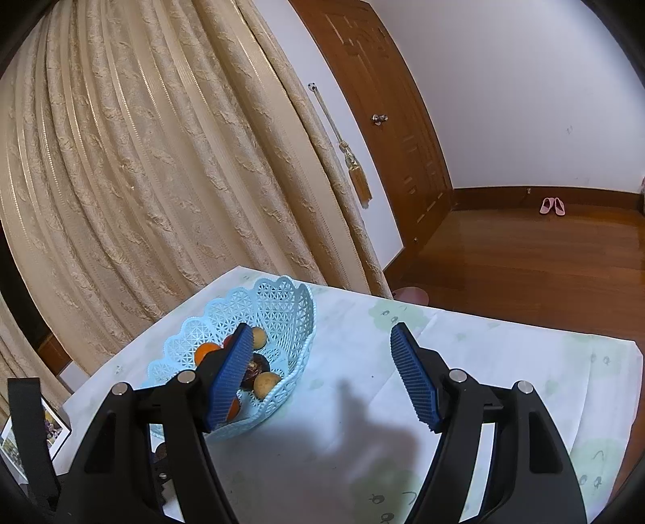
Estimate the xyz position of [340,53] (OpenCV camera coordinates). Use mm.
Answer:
(126, -1294, 1104)

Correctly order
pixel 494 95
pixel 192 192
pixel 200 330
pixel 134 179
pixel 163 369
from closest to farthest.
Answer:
1. pixel 163 369
2. pixel 200 330
3. pixel 134 179
4. pixel 192 192
5. pixel 494 95

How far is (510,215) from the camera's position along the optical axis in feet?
5.164

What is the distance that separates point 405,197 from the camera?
5.027 feet

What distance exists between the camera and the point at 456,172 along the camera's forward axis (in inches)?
75.22

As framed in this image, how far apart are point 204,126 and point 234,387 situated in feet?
2.712

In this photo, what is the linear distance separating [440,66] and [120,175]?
2.270m

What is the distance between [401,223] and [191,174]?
1.248 m

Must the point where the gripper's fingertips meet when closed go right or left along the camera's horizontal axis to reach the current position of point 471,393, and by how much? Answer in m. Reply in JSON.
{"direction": "right", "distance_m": 0.048}

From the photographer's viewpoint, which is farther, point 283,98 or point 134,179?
point 283,98

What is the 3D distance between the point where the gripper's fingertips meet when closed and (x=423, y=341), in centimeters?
10.6

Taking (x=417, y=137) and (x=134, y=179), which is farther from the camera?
(x=417, y=137)

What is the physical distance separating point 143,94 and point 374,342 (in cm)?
97.2

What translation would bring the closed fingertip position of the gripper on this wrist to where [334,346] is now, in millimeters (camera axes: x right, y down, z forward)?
(13, 42, 99)

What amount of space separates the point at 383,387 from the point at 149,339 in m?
0.488

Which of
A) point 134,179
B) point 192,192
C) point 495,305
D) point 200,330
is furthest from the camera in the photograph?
point 495,305

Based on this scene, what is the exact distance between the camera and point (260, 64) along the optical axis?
0.685 meters

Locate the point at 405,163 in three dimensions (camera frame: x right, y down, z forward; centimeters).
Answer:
(58.7, -68.7, 151.9)

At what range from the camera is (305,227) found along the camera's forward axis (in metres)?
0.923

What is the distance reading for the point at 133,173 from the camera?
19.84 inches

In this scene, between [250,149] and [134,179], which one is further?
[250,149]

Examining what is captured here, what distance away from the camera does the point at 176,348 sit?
0.261 m

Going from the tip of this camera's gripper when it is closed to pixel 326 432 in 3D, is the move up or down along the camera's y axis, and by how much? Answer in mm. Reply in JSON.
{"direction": "down", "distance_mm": 86}

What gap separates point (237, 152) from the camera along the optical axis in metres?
0.733

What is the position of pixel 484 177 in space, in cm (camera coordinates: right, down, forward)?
(144.5, -76.4, 172.5)

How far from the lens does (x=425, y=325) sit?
7.89 inches

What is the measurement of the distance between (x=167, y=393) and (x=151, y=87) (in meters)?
0.956
